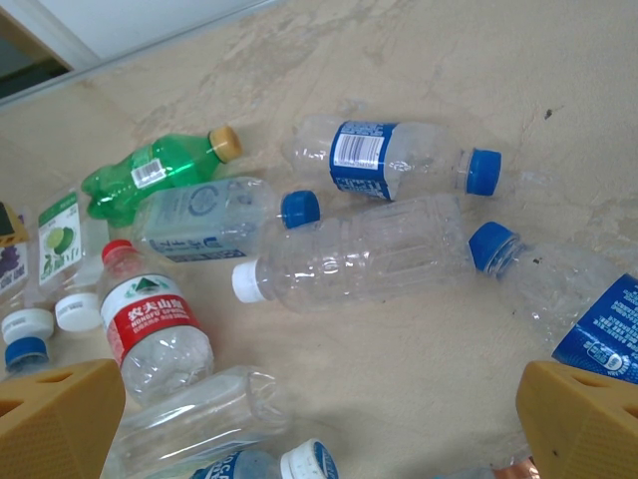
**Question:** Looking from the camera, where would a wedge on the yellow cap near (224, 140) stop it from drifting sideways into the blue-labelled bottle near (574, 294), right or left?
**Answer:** right

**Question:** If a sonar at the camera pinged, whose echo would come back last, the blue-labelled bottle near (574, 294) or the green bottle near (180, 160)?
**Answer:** the green bottle

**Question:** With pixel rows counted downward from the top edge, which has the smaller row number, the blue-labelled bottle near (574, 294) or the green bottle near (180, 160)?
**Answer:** the green bottle

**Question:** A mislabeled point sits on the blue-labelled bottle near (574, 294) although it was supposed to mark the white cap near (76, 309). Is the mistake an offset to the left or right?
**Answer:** right

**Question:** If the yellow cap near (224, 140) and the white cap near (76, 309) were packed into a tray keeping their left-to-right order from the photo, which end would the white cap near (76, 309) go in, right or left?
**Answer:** left

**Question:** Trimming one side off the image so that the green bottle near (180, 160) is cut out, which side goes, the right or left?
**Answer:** left

